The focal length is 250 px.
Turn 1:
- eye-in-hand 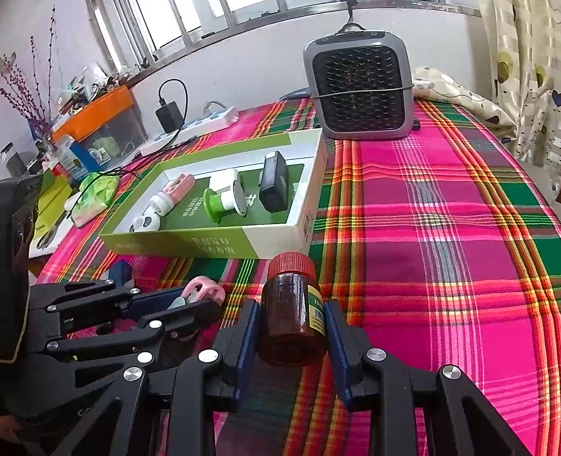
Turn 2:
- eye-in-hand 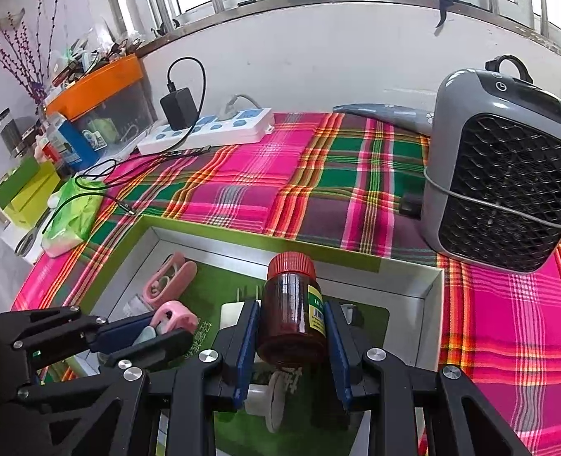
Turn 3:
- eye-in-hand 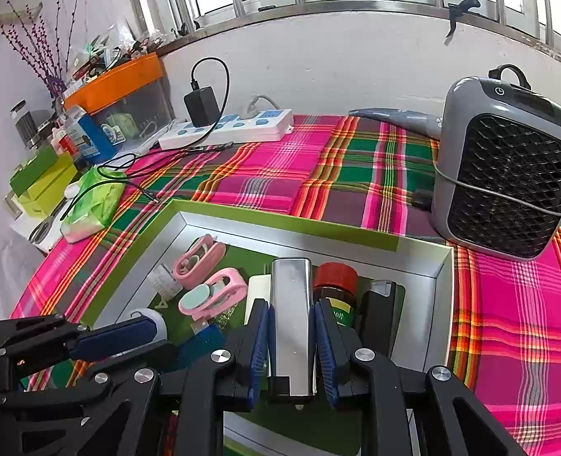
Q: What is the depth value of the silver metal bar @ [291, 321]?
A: approximately 112 mm
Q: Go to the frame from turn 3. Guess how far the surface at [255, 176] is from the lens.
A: approximately 293 mm
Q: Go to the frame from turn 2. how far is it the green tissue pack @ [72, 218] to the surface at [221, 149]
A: approximately 234 mm
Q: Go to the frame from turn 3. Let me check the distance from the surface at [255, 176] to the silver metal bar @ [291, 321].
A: approximately 212 mm
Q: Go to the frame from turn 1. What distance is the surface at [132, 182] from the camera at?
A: approximately 433 mm
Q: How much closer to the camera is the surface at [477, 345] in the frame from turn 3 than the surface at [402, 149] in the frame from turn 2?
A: 156 mm
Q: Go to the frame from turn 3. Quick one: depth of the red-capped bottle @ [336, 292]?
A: approximately 136 mm
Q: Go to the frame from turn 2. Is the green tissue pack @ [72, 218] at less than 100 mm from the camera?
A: nope
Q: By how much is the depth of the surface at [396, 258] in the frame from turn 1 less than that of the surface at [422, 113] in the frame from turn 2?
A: 110 mm
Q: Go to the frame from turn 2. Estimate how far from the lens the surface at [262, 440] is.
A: approximately 104 mm
